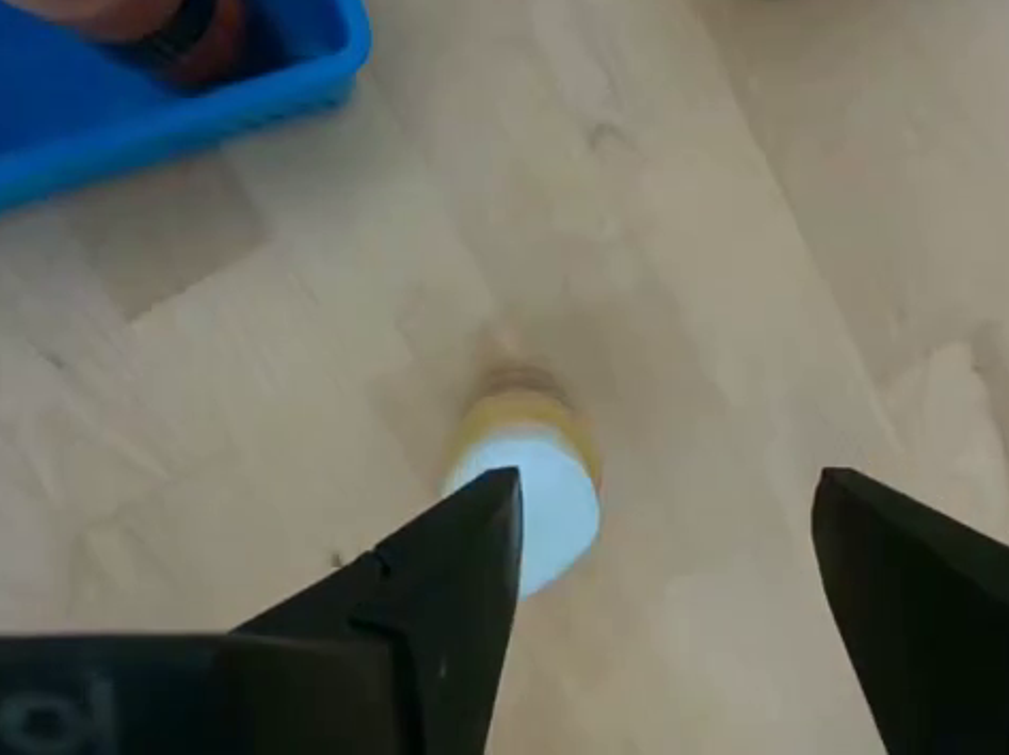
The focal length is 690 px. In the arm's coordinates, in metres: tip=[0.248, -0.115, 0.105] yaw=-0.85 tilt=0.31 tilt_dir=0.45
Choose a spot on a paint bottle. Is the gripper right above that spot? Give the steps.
Paint bottle: pixel (521, 431)
Spot straight below the gripper: (602, 413)
Offset right in the image ~ -0.024 m
Offset up in the image ~ 0.006 m (measured in the arm's xy plane; from this camera angle, the point appears below the landing spot)
Image right, in the arm's axes = (cos(yaw), sin(yaw)) = (cos(-0.85), sin(-0.85)) = (0.660, -0.751)
Image up, in the arm's axes = (-sin(yaw), cos(yaw)) = (0.751, 0.660)
Move = offset right * image right + offset up * image up = -0.024 * (0.660, -0.751) + 0.006 * (0.751, 0.660) = (-0.011, 0.022) m
Goal = tip + move = (0.248, -0.115) + (-0.011, 0.022) = (0.237, -0.093) m
Distance to move = sqrt((-0.011)**2 + 0.022**2) = 0.025 m
Lined up (within 0.02 m)? 0.025 >= 0.02, so no
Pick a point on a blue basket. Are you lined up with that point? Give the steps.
Blue basket: pixel (43, 118)
Spot straight below the gripper: (602, 413)
Offset right in the image ~ -0.156 m
Offset up in the image ~ 0.083 m
Image right, in the arm's axes = (cos(yaw), sin(yaw)) = (cos(-0.85), sin(-0.85)) = (0.660, -0.751)
Image up, in the arm's axes = (-sin(yaw), cos(yaw)) = (0.751, 0.660)
Move = offset right * image right + offset up * image up = -0.156 * (0.660, -0.751) + 0.083 * (0.751, 0.660) = (-0.041, 0.172) m
Goal = tip + move = (0.248, -0.115) + (-0.041, 0.172) = (0.207, 0.057) m
Distance to move = sqrt((-0.041)**2 + 0.172**2) = 0.177 m
Lined up (within 0.02 m)? 0.177 >= 0.02, so no
